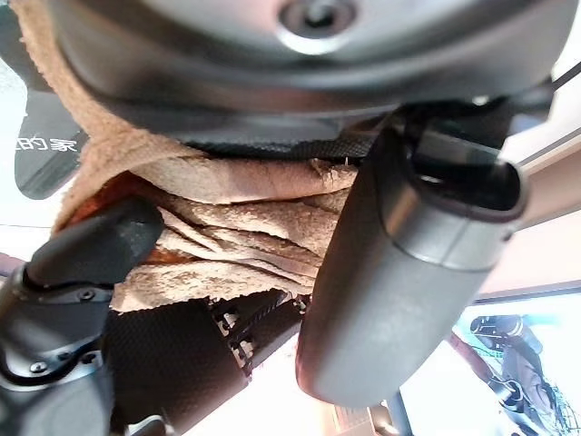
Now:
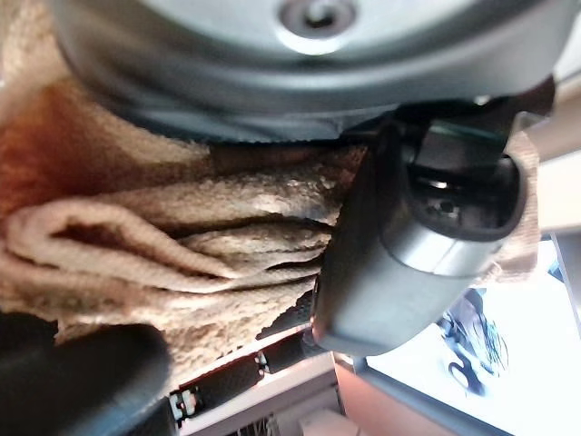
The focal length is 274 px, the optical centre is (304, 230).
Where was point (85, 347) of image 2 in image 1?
on the gripper
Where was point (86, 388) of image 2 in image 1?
on the gripper
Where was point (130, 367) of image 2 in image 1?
on the gripper
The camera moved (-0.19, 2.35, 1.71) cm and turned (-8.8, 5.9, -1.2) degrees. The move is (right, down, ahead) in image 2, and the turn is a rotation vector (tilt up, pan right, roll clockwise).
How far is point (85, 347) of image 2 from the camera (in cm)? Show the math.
Match in image 1: it moves with the camera, so can't triangulate
Depth ≈ 6.8 cm
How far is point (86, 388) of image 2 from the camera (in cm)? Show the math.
Match in image 1: it moves with the camera, so can't triangulate
Depth ≈ 6.0 cm
